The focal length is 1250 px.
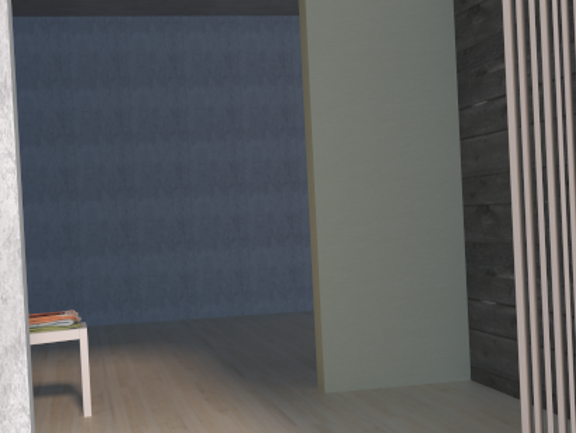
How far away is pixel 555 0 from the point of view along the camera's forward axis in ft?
9.61

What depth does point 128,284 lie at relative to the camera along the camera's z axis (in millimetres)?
11505

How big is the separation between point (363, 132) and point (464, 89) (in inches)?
22.6

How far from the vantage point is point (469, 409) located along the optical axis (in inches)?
221

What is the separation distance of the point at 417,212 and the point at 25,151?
5717mm

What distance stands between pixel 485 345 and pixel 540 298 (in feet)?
2.86

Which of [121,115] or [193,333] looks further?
[121,115]

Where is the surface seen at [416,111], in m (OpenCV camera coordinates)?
(0.68, -0.55, 6.52)

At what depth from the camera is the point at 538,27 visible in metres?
5.34

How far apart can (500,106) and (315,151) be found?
1048 mm

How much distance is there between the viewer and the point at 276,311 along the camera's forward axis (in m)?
11.7

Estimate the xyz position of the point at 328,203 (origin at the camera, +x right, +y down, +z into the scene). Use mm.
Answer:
(209, -68, 6445)

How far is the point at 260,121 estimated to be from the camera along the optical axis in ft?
38.4

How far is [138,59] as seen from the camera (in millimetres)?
11532

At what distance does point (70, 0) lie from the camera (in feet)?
34.8

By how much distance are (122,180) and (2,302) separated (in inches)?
356

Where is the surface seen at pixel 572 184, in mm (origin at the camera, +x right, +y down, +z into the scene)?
(681, -76, 2937)

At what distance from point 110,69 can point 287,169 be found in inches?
71.8

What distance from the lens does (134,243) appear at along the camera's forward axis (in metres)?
11.5

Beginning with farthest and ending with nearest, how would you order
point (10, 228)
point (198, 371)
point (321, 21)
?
point (198, 371)
point (321, 21)
point (10, 228)

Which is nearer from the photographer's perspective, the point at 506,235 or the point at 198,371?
the point at 506,235

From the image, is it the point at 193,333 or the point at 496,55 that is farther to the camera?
the point at 193,333

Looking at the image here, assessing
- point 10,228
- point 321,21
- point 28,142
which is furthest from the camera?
point 28,142
